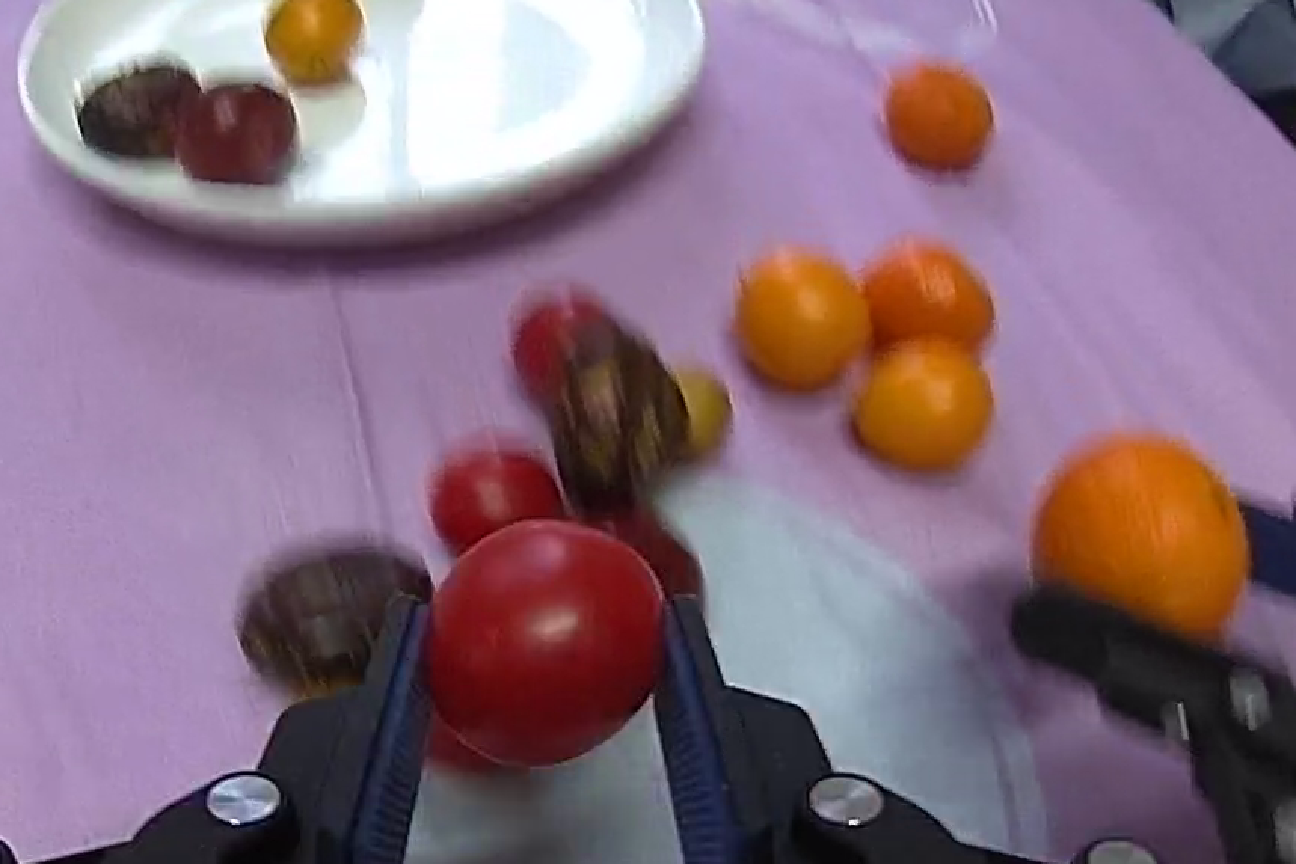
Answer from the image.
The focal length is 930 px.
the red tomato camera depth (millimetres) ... 104
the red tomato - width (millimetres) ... 28
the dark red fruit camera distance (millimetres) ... 259
